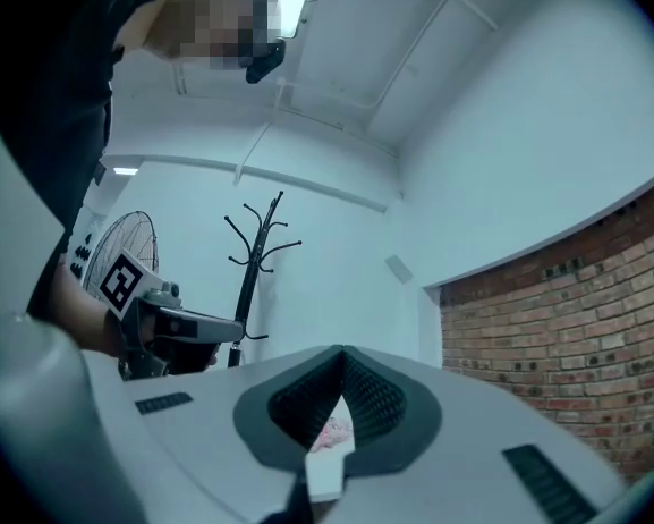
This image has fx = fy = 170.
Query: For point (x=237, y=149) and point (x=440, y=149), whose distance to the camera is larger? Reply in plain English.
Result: Of point (x=237, y=149) and point (x=440, y=149), the camera is farther from point (x=237, y=149).
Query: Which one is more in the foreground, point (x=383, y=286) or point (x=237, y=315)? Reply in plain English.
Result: In the depth comparison of point (x=383, y=286) and point (x=237, y=315), the closer one is point (x=237, y=315).
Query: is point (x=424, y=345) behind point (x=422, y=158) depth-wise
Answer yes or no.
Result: No.
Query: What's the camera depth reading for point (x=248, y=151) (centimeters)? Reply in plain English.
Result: Point (x=248, y=151) has a depth from the camera of 120.4 cm.
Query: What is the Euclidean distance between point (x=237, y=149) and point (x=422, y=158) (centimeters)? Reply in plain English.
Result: Taking depth into account, point (x=237, y=149) and point (x=422, y=158) are 157.6 cm apart.
